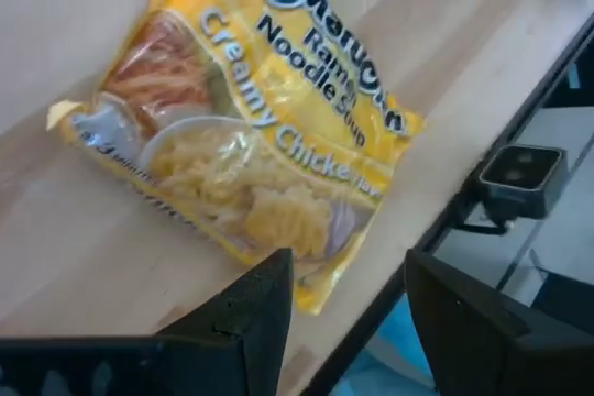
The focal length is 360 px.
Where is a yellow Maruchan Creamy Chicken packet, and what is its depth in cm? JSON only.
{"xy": [242, 117], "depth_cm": 12.8}
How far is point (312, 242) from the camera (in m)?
0.155
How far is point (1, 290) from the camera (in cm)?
12.5
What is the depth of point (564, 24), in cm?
31.5
